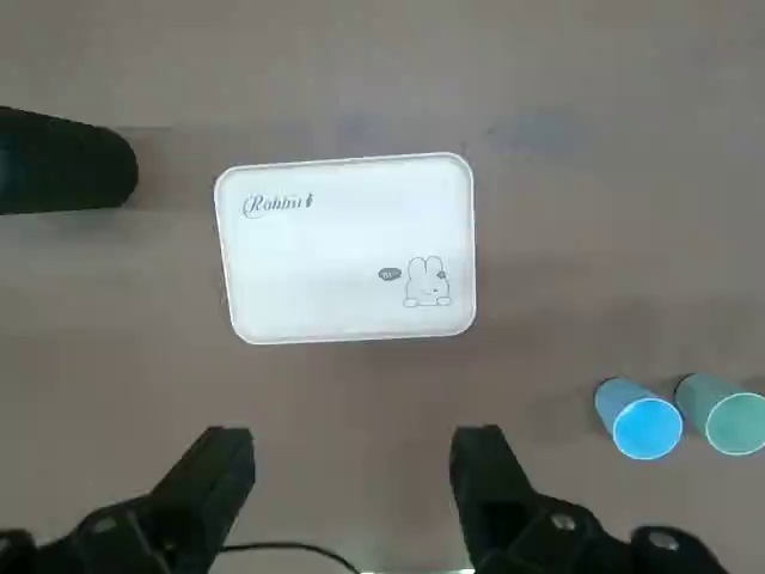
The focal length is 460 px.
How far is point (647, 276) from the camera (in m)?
0.564
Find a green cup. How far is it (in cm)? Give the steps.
Pixel: (723, 411)
Opposite edges: (709, 442), (734, 385)
Size in the image = √((734 − 709)² + (442 − 385)²) = 62 px
True size ≈ 7.1 cm
Depth = focal length × true size ÷ size in the image = 460 × 7.1 ÷ 62 = 52.7 cm
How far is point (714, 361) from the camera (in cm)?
58.5
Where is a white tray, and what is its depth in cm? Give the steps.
Pixel: (343, 250)
Opposite edges: (223, 258), (473, 242)
Size in the image = √((473 − 223)² + (258 − 242)²) = 251 px
True size ≈ 30.9 cm
Depth = focal length × true size ÷ size in the image = 460 × 30.9 ÷ 251 = 56.6 cm
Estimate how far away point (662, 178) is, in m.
0.538
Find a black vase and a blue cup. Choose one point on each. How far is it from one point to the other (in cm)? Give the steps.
Black vase: at (60, 164), depth ≈ 42.9 cm
Blue cup: at (643, 423), depth ≈ 52.6 cm
Difference in the image plane ≈ 65.8 cm
Depth difference = 52.6 − 42.9 = 9.7 cm
Total distance = √(difference in the image plane² + depth difference²) = √(65.8² + 9.7²) = 66.5 cm
